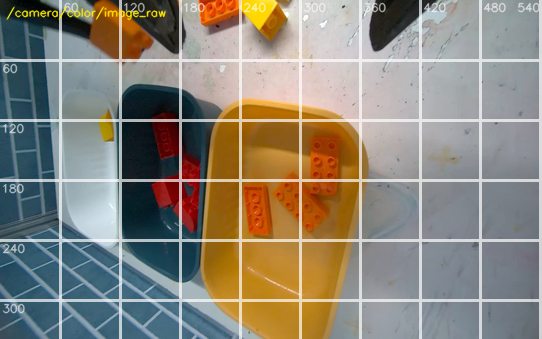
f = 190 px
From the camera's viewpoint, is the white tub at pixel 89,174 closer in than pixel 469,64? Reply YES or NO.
NO

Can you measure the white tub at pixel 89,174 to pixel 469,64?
About 23.3 inches

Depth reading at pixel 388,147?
About 8.1 inches

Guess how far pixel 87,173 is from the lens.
About 14.6 inches

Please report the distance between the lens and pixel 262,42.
About 9.8 inches

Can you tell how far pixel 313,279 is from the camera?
About 9.9 inches

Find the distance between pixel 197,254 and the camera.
About 9.4 inches

